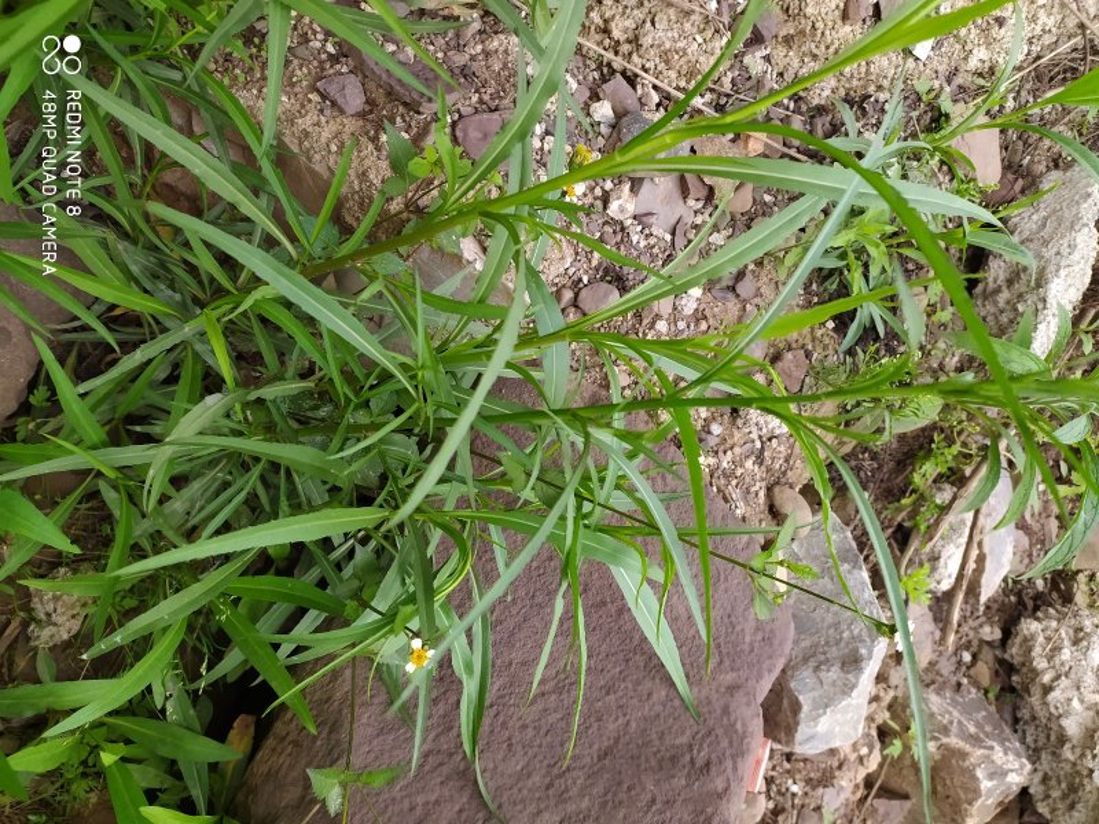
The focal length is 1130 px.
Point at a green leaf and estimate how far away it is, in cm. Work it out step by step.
Location: (267, 537)
Opposite edges: (116, 573), (385, 510)
Span in the image = sqrt((385 - 116)**2 + (573 - 510)**2) = 276 px
True span ~ 12.0 cm
Distance = focal length * true span / span in the image = 1130 * 12.0 / 276 = 49.1 cm
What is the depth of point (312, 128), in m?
0.692
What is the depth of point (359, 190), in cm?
69.7
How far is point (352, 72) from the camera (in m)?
0.702
